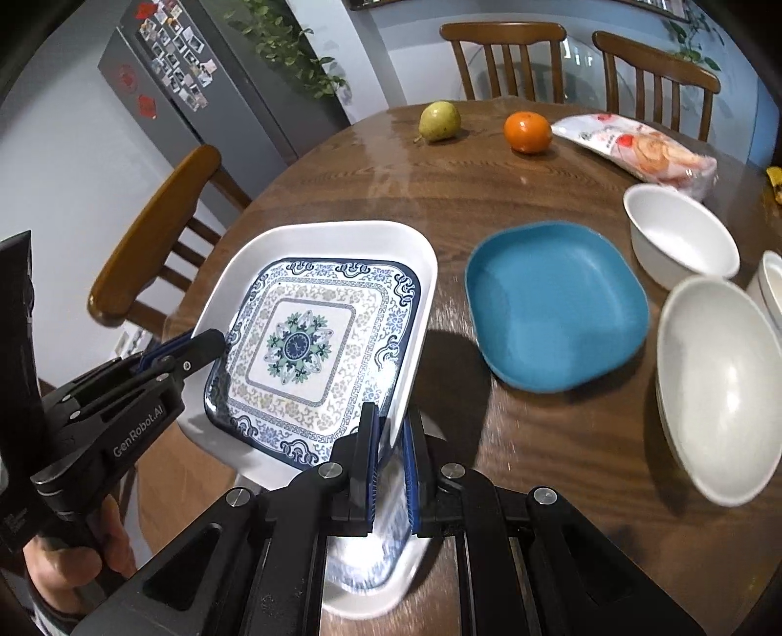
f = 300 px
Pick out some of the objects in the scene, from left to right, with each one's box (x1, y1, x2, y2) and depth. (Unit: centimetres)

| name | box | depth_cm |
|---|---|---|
| green pear | [415, 101, 461, 142] | 32.2 |
| blue square plate | [465, 222, 650, 393] | 19.5 |
| orange fruit | [503, 112, 552, 154] | 26.0 |

